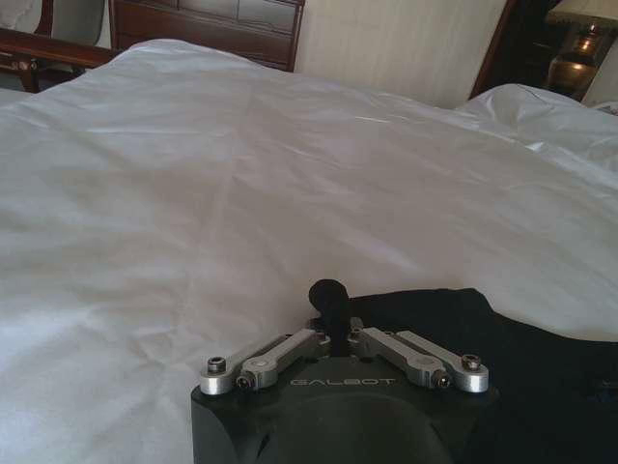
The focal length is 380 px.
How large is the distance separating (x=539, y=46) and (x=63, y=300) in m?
3.580

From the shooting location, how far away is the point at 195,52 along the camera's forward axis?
3.284 ft

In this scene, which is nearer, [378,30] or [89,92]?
[89,92]

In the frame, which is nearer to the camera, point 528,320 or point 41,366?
point 41,366

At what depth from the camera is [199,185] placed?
33.9 cm

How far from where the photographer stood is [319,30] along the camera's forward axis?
285.9cm

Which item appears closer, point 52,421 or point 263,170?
point 52,421

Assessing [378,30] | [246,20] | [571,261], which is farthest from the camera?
[378,30]

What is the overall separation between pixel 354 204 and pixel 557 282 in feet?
0.639

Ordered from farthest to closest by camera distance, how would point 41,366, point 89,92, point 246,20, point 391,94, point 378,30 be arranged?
point 378,30
point 246,20
point 391,94
point 89,92
point 41,366

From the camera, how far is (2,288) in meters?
0.190

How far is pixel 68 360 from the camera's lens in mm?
164

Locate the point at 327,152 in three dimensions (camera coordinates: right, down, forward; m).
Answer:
(0.022, -0.113, 0.507)

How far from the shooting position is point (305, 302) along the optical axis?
0.235 metres

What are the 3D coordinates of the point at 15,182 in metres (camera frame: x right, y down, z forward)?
(-0.225, -0.042, 0.288)

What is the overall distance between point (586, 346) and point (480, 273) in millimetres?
88

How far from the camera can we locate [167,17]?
7.558ft

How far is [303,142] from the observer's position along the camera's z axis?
1.707 feet

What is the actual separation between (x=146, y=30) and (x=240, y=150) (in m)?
2.410

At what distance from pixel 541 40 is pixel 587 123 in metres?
2.513

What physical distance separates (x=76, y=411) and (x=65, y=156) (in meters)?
0.287

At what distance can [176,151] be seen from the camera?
402 millimetres

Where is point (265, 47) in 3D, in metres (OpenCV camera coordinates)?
(-0.299, -1.225, 2.456)
